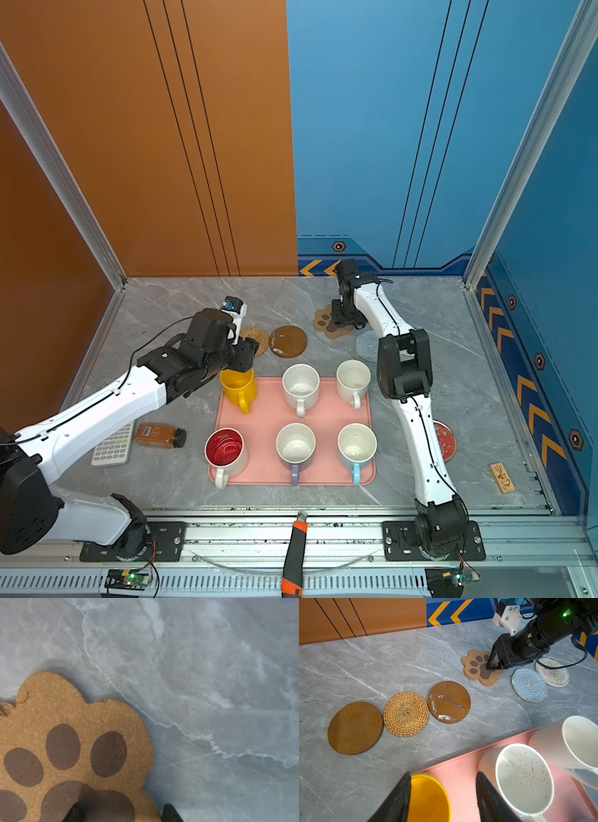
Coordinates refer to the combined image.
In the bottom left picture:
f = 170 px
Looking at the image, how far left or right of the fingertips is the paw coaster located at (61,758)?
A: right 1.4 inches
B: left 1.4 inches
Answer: B
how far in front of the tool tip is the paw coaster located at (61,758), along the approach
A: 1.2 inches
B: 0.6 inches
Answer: B
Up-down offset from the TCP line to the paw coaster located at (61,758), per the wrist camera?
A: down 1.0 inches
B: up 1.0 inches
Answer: B
